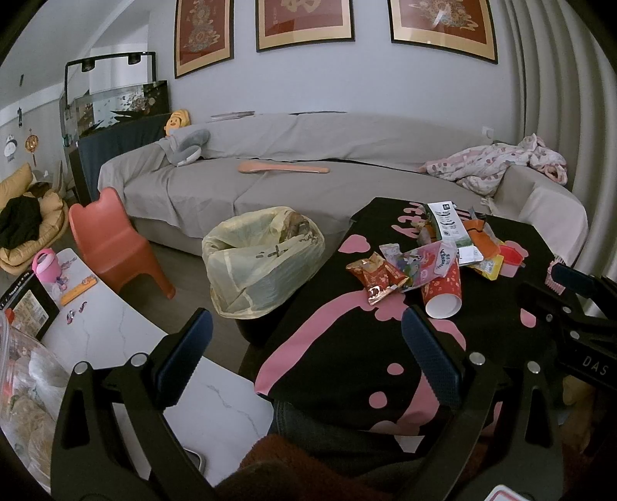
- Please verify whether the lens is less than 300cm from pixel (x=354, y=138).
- Yes.
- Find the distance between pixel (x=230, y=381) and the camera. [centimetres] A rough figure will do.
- 30cm.
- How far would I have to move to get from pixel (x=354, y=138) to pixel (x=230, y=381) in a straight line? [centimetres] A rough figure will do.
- ~122cm
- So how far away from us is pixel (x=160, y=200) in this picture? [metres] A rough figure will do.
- About 1.04m.
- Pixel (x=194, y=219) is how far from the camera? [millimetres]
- About 1008mm from the camera.
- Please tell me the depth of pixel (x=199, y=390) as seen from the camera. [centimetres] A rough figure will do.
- 28cm, roughly.
